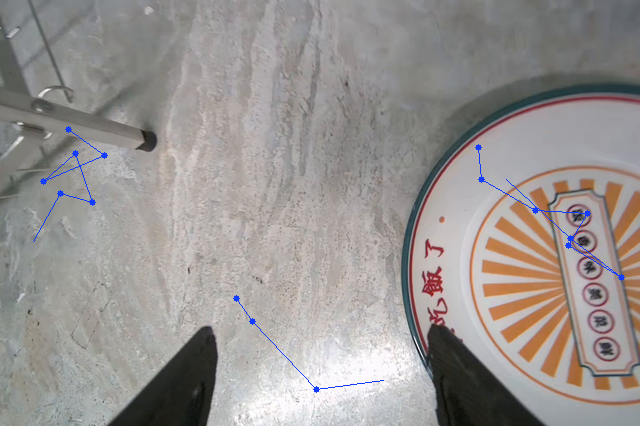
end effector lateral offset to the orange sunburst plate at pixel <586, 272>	Right: 0.16 m
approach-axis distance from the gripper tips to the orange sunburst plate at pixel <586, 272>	0.06 m
